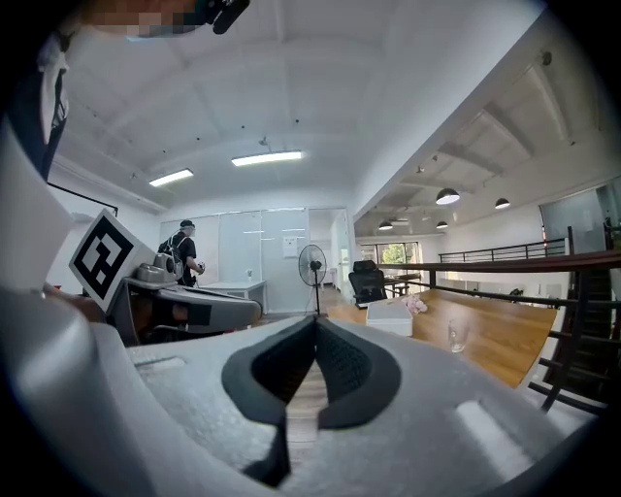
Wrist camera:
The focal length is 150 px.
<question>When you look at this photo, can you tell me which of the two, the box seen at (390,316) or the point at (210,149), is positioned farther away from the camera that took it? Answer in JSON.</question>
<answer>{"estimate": "point at (210,149)"}</answer>
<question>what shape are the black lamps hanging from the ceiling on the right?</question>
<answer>they're rounded domes, like upside-down bowls.</answer>
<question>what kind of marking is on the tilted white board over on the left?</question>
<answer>it has a black and white square marker pattern, like a fiducial tag.</answer>
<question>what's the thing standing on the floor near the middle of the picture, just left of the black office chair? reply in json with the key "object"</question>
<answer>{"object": "fan"}</answer>
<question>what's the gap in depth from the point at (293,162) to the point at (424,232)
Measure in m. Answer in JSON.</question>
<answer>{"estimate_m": 1.89}</answer>
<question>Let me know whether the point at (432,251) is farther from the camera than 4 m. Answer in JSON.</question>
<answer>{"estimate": true}</answer>
